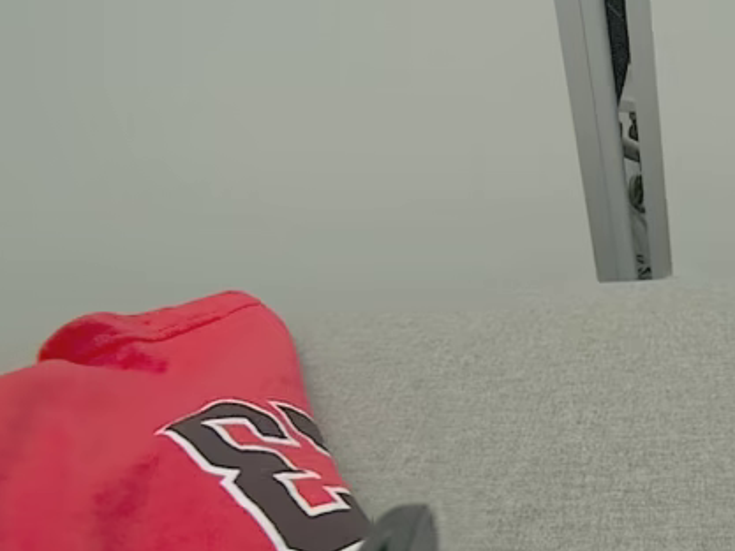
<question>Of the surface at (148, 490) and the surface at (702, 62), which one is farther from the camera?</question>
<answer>surface at (702, 62)</answer>
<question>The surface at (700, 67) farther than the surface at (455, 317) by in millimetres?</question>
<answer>219</answer>
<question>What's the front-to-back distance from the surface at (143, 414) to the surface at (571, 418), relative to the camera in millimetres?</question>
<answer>40</answer>
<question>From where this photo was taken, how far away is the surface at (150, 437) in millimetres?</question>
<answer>247</answer>
